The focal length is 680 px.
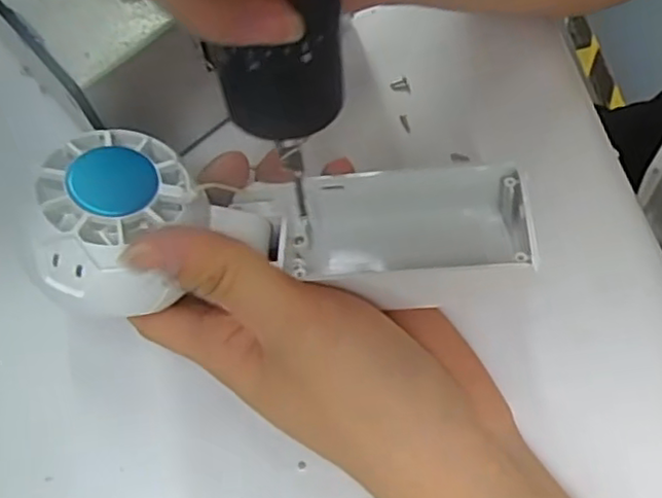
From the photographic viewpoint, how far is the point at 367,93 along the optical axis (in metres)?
0.301

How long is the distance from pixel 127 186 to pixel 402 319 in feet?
0.328

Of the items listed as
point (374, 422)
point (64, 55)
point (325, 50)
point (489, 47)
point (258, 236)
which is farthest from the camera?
point (489, 47)

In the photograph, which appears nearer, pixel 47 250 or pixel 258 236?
pixel 47 250

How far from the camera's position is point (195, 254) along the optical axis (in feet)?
0.652

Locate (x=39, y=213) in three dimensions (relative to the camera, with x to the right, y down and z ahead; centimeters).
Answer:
(-8.8, -1.1, 20.4)

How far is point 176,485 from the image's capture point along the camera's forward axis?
33.2 centimetres

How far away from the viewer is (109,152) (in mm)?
218

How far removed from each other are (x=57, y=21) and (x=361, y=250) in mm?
129

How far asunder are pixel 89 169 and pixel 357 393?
4.27 inches

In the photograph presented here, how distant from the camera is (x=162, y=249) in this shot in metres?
0.195

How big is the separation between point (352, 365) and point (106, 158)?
0.102 metres

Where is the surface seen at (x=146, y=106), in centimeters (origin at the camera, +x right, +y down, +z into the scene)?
(-6.5, -5.0, 23.7)

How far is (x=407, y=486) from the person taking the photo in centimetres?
19.7

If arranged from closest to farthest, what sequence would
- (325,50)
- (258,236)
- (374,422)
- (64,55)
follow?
(325,50) → (374,422) → (64,55) → (258,236)

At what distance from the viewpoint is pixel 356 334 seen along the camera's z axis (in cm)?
19.7

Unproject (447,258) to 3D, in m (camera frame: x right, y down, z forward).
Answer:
(0.042, 0.004, 0.245)

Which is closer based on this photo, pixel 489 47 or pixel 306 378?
pixel 306 378

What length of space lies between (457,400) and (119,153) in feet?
0.436

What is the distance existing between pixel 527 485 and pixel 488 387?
0.112 ft

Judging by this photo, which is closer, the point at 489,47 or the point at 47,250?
the point at 47,250

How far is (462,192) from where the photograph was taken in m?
0.240

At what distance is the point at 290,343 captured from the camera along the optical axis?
200 millimetres
